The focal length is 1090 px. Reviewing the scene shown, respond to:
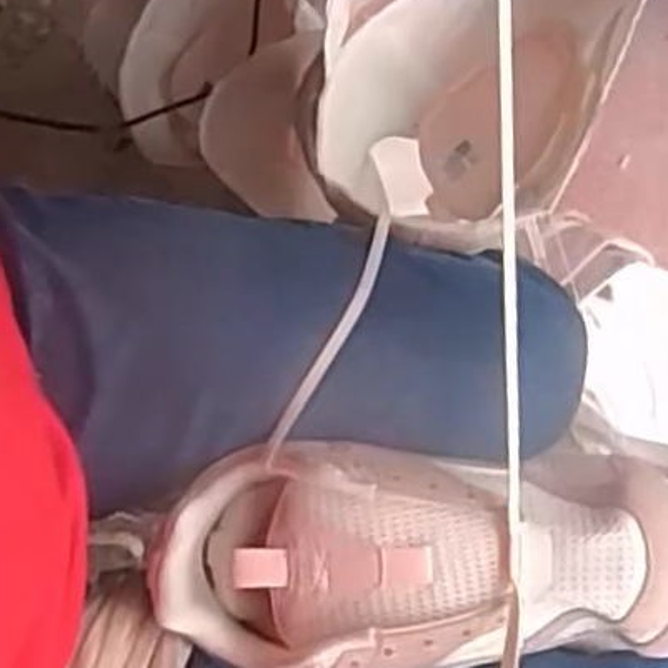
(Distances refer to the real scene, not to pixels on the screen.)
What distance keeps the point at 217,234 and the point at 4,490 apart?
152 mm

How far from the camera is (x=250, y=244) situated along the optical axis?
0.50 metres

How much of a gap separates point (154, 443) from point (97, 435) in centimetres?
2.5

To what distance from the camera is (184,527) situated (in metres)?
0.50

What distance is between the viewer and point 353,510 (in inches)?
18.75

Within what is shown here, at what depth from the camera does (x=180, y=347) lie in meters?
0.49

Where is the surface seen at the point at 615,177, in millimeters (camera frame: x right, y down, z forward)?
(256, -141, 964)

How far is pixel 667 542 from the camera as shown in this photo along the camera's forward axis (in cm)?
48.3

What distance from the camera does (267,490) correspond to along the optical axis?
0.53 meters

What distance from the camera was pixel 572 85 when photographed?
54.5cm

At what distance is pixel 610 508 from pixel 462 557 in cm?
7.3

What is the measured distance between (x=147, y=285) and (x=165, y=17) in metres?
0.36

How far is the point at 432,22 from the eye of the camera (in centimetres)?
59.7

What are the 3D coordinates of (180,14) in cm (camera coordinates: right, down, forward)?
(-11.2, -23.2, 78.2)

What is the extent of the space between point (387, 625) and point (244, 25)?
1.529ft

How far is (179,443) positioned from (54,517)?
7.4cm

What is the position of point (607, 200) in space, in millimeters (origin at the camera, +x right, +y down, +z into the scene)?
(245, -119, 954)

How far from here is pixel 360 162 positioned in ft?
2.06
